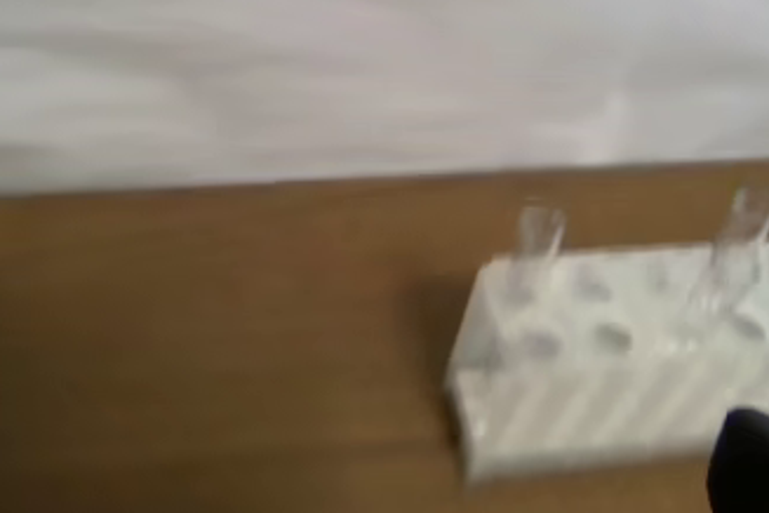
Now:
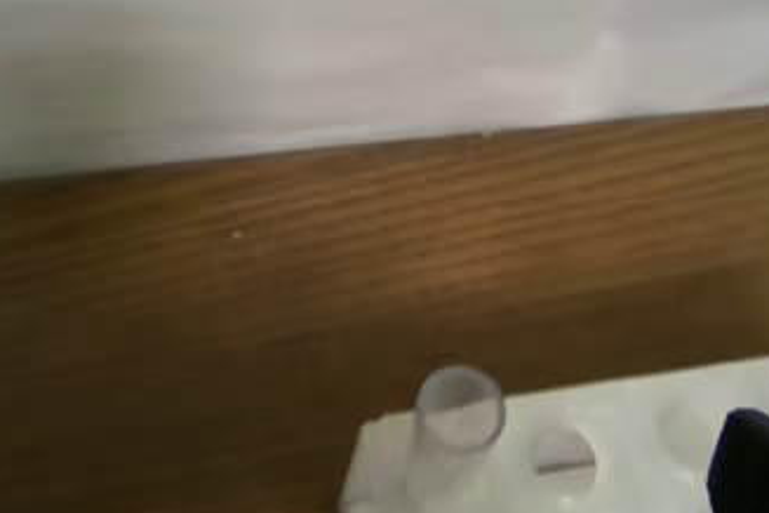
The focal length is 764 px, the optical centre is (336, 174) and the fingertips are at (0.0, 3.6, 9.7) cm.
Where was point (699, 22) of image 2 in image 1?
[676, 92]
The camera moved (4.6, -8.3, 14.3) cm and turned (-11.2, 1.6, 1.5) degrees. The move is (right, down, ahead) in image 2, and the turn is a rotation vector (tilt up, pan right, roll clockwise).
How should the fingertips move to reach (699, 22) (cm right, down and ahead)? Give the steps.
Match in image 1: (676, 92)
Lens distortion: small
With the camera's turn undone = (676, 92) rotated by (11.2, -1.6, -1.5) degrees = (660, -71)
Shift in y = -71 - 22 = -93 px
Pixels from centre = -71 - 174 = -245 px
Depth = (focal length · move down - pixels from centre · move ahead) / shift = (764 · (-8.3) - (-245) · 14.3) / (-93) = (-6341.2 - (-3503.5)) / (-93) = -2837.7 / (-93) = 30.5 cm
Right of the camera = (x - centre x) · depth / focal length = (699 - 336) · 30.5 / 764 = 14.5 cm
Down from the camera = (y - centre y) · depth / focal length = (22 - 174) · 30.5 / 764 = -6.1 cm
From the fingertips = (right, down, depth) - fingertips = (14.5, -6.1, 30.5) - (0.0, 3.6, 9.7) = (14.5, -9.7, 20.8) cm
If I closed now, would that point be between the fingertips? no
